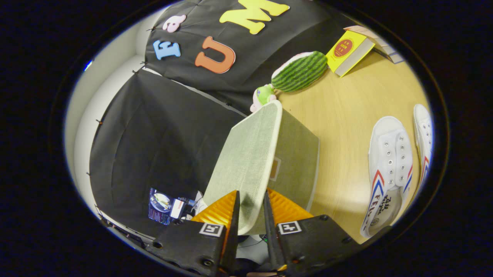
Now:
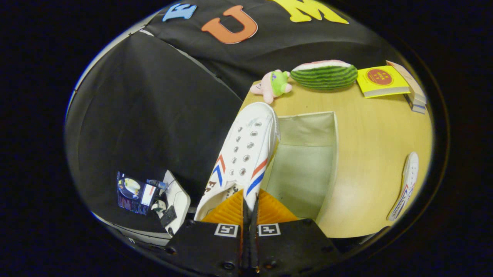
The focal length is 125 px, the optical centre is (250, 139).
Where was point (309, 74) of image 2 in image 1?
[279, 79]
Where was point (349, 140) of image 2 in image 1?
[329, 128]
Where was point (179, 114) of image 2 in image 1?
[201, 140]
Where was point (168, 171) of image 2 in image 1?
[198, 192]
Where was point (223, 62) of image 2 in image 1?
[224, 91]
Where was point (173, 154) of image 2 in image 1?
[203, 175]
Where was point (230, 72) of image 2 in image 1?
[234, 98]
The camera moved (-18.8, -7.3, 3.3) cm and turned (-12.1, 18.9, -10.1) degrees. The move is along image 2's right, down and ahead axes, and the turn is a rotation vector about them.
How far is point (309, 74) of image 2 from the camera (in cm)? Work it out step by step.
Match in image 1: (279, 79)
Lens distortion: too large to triangulate
Depth: about 37.4 cm
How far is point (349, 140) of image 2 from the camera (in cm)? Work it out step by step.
Match in image 1: (329, 128)
Lens distortion: too large to triangulate
Depth: about 29.2 cm
